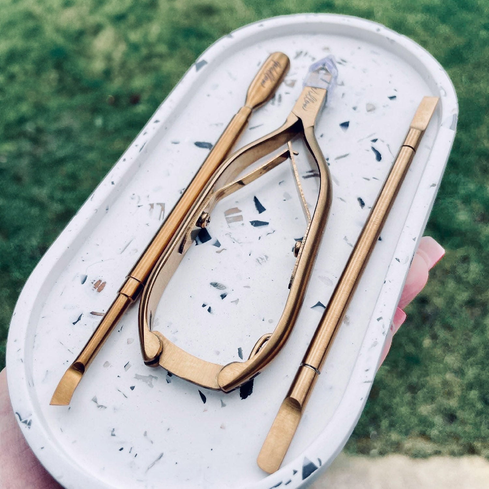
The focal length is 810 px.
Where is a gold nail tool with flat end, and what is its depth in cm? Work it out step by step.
Pixel: (342, 299)
Opposite edges: (265, 469), (433, 96)
Span in the image = √((433 - 265)² + (469 - 96)²) = 409 px
True span ≈ 12.1 cm
Depth = focal length × true span / span in the image = 810 × 12.1 / 409 = 24.0 cm
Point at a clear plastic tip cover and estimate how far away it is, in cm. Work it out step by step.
Pixel: (322, 74)
Opposite edges: (312, 86), (334, 58)
Span in the image = √((334 - 312)² + (86 - 58)²) = 36 px
True span ≈ 1.2 cm
Depth = focal length × true span / span in the image = 810 × 1.2 / 36 = 27.0 cm
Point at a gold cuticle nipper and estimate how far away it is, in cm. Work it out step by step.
Pixel: (199, 220)
Opposite edges: (185, 376), (329, 56)
Span in the image = √((329 - 185)² + (376 - 56)²) = 351 px
True span ≈ 10.7 cm
Depth = focal length × true span / span in the image = 810 × 10.7 / 351 = 24.7 cm
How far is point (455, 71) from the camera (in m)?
0.400
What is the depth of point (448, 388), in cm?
33.5
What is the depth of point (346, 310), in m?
0.243
